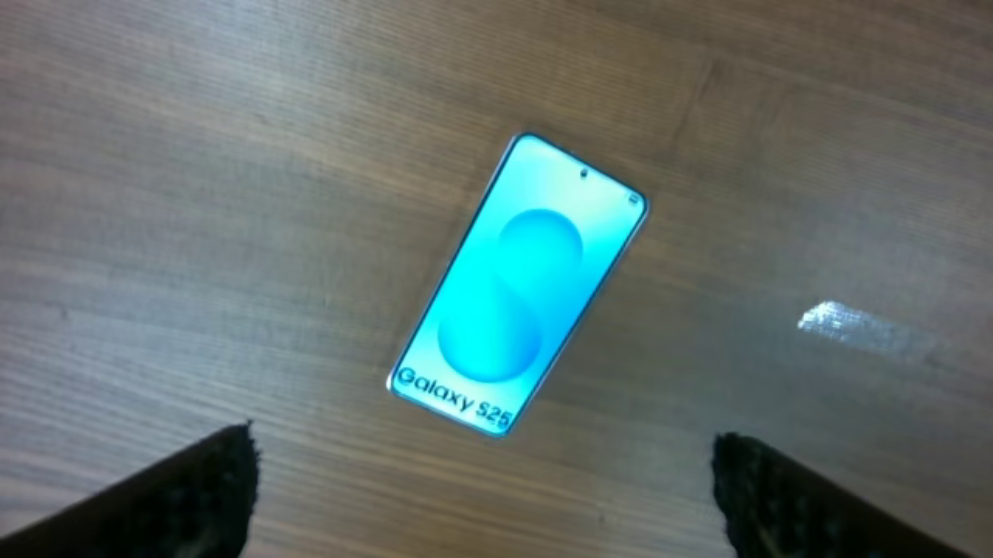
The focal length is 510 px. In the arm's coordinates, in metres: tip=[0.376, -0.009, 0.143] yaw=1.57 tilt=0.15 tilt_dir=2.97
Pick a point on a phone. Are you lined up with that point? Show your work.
Phone: pixel (517, 284)
Where the gripper would land: (487, 256)
Offset right in the picture: about 0.015 m
Offset up in the picture: about -0.014 m
Picture right, in the arm's axes = (cos(yaw), sin(yaw)) = (cos(1.57), sin(1.57)) = (0.001, 1.000)
Picture up, in the arm's axes = (-sin(yaw), cos(yaw)) = (-1.000, 0.001)
Move = offset right * picture right + offset up * picture up = 0.015 * (0.001, 1.000) + (-0.014) * (-1.000, 0.001) = (0.014, 0.015) m
Goal = tip + move = (0.376, -0.009) + (0.014, 0.015) = (0.390, 0.006) m
Distance to move = sqrt(0.014^2 + 0.015^2) = 0.021 m
Lined up (within 0.02 m)? 0.021 >= 0.02, so no
